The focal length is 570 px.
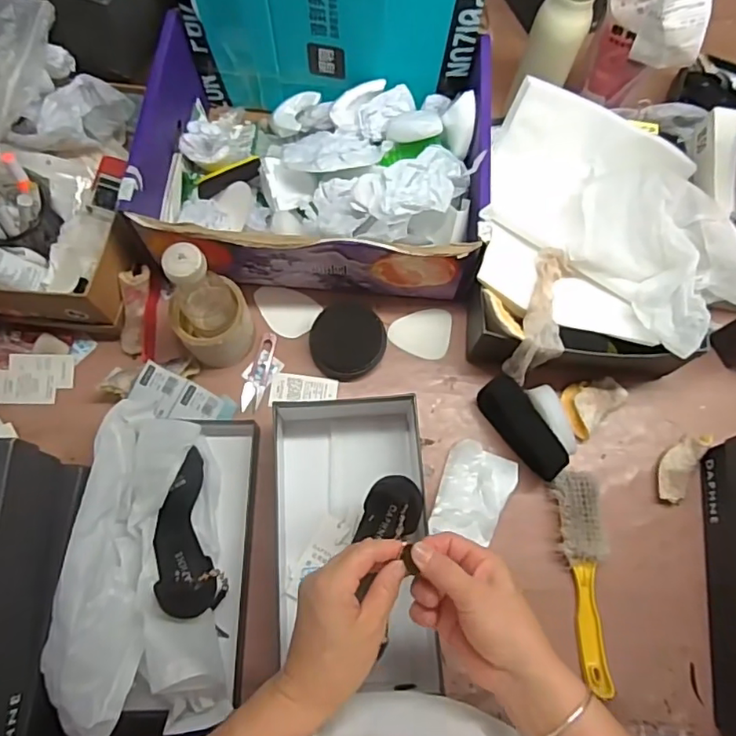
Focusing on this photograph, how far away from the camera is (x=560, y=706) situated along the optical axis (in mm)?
373

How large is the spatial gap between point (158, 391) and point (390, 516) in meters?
0.312

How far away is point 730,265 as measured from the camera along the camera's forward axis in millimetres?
616

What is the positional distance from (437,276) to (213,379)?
0.984 feet

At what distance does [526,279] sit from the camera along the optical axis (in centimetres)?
70.3

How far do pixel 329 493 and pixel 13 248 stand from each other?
18.38 inches

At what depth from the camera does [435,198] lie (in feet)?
1.992

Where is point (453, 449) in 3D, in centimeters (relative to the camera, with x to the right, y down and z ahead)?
(10.3, 9.7, 68.2)

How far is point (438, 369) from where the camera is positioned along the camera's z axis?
0.721 m

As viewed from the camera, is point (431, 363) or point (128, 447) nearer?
point (128, 447)

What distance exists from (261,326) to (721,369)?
23.23 inches

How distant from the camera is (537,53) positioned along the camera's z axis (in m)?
0.717

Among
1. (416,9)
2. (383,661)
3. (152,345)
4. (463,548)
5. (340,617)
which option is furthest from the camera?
(152,345)

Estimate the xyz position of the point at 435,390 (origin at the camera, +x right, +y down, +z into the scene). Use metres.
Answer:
(0.085, 0.028, 0.712)

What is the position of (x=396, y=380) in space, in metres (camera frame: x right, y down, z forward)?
(0.036, 0.016, 0.716)

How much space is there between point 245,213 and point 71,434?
1.133ft

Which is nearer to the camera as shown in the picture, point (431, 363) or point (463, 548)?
point (463, 548)

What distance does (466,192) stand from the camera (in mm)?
649

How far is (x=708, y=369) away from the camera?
2.394ft

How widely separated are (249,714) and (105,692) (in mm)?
208

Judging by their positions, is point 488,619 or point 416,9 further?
point 416,9

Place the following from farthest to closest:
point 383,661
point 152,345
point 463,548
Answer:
point 152,345, point 383,661, point 463,548

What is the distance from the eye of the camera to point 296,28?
69.1cm
